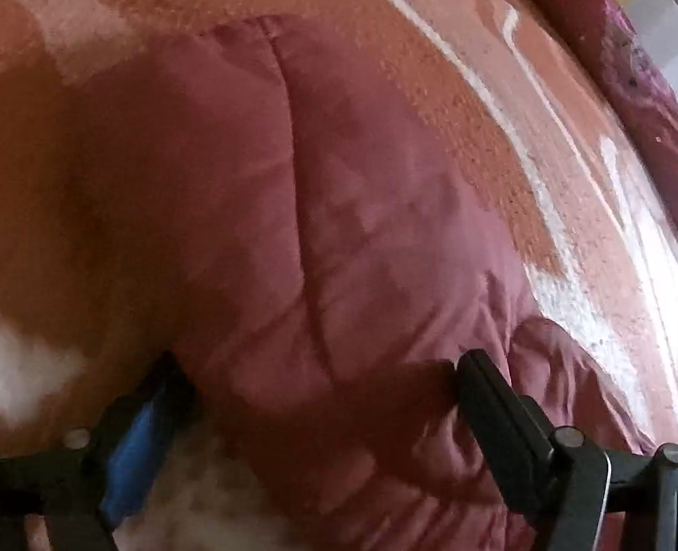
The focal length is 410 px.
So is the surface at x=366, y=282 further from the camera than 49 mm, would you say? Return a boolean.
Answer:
True
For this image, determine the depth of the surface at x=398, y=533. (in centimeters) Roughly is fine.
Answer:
9 cm
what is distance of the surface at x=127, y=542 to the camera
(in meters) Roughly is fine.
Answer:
0.07 m
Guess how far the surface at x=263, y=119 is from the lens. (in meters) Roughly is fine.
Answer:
0.10 m
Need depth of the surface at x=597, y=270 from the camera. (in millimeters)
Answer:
260 mm
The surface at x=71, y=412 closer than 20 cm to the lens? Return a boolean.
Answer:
True
